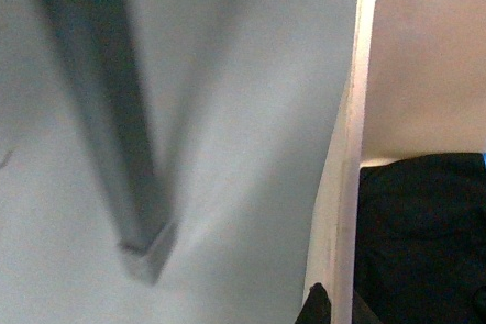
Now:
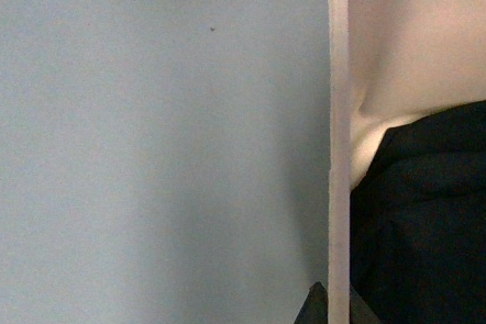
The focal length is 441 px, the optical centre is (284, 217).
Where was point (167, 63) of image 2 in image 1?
[186, 237]
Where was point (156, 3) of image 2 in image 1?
[178, 187]
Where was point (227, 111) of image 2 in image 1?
[234, 279]
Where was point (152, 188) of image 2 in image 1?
out of view
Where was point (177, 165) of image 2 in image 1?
out of view
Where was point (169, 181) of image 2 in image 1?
out of view
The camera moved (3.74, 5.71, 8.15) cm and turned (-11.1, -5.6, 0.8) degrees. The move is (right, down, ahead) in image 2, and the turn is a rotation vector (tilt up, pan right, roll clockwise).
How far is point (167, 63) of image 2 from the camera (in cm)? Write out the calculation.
In image 1: (186, 237)
Lens distortion: small
With the camera's turn undone = (186, 237) rotated by (11.1, 5.6, -0.8) degrees = (229, 152)
Parallax in y = 152 - 63 = 89 px
Pixels from centre = 152 - 217 = -65 px
Depth = (focal length * move down - pixels from centre * move ahead) / parallax = (441 * 5.71 - (-65) * 8.15) / 89 = (2518.11 - (-529.75)) / 89 = 3047.86 / 89 = 34.2 cm
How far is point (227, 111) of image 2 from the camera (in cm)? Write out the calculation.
In image 1: (234, 279)
Lens distortion: small
With the camera's turn undone = (234, 279) rotated by (11.1, 5.6, -0.8) degrees = (278, 193)
Parallax in y = 193 - 111 = 82 px
Pixels from centre = 193 - 217 = -24 px
Depth = (focal length * move down - pixels from centre * move ahead) / parallax = (441 * 5.71 - (-24) * 8.15) / 82 = (2518.11 - (-195.6)) / 82 = 2713.71 / 82 = 33.1 cm
